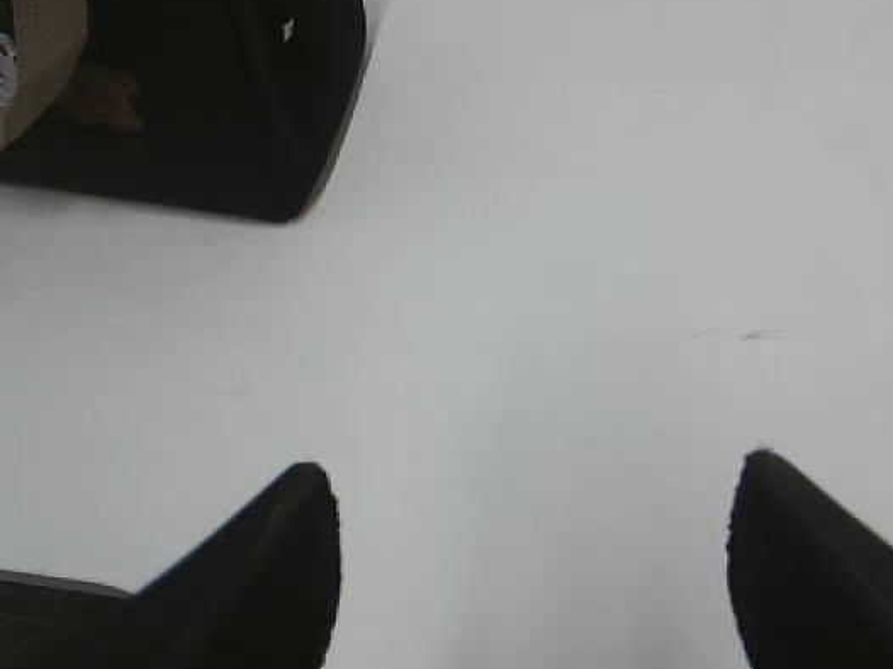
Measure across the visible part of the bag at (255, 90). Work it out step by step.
Real span ≈ 13.6 cm
Endpoints: (78, 63), (353, 105)
Apparent span = √((353 - 78)² + (105 - 63)²) = 278 px
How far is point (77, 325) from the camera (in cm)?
38.2
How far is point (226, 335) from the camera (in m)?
0.384
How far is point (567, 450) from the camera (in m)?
0.364
